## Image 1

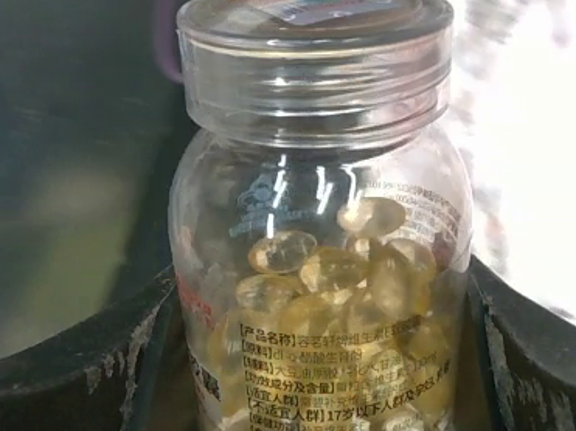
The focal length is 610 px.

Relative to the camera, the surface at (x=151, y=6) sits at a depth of 51 cm.
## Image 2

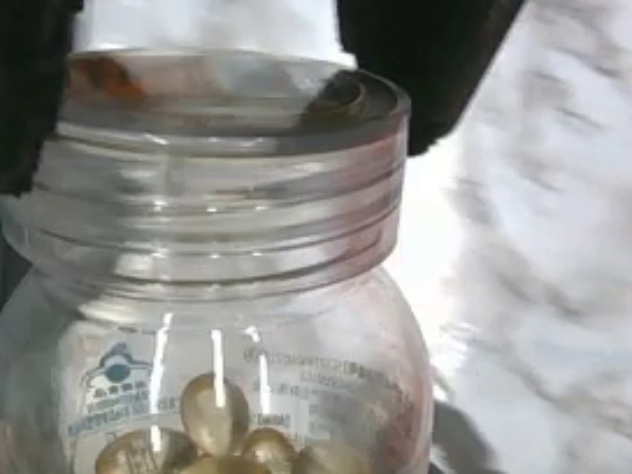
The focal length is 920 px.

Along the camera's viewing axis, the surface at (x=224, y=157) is 7 cm out.
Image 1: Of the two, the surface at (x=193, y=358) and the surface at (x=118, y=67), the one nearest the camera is the surface at (x=193, y=358).
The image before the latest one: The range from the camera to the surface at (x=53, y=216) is 49 cm.
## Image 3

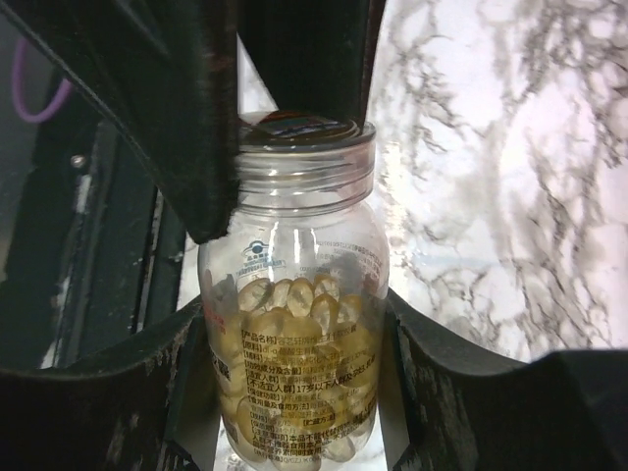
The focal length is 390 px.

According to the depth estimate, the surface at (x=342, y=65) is 9 cm from the camera.
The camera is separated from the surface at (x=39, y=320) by 32 cm.
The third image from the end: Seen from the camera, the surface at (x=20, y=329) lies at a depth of 47 cm.
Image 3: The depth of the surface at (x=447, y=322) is 29 cm.
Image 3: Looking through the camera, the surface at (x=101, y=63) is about 7 cm away.
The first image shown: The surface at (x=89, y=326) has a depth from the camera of 10 cm.
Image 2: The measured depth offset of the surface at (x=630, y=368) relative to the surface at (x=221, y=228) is 29 cm.
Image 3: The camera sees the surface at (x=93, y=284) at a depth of 33 cm.
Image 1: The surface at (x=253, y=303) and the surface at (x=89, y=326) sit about 3 cm from each other.
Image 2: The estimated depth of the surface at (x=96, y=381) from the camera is 8 cm.
